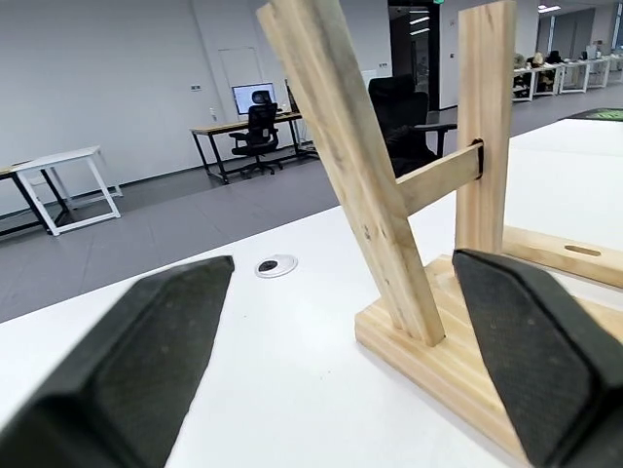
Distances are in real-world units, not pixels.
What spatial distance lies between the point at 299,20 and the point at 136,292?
0.145m

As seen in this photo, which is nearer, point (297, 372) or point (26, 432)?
point (26, 432)

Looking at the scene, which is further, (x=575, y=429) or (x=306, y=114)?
(x=306, y=114)

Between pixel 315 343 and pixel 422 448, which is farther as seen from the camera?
pixel 315 343

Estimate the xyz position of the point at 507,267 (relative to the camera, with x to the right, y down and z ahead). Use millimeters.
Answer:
(44, 4, 71)

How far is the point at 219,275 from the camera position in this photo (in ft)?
0.298

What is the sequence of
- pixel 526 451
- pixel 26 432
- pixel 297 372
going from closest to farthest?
pixel 26 432 → pixel 526 451 → pixel 297 372

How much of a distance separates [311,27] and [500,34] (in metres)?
0.145

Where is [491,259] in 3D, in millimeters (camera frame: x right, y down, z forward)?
(45, 3, 79)

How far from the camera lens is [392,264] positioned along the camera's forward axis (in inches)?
7.82

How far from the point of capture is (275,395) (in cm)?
23.7

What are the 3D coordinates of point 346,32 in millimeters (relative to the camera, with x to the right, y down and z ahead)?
(11, -108, 147)

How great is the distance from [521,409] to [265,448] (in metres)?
0.189

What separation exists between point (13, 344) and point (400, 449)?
0.444m

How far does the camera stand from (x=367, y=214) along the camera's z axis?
0.189 meters

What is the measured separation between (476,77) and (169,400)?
0.897 feet

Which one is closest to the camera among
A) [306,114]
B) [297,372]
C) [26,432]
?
[26,432]

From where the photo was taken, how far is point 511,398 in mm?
70

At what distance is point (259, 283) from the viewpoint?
386 mm

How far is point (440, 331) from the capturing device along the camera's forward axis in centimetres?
22.4

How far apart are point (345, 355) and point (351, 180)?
0.526 feet

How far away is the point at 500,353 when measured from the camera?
0.243ft

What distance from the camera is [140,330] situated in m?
0.056
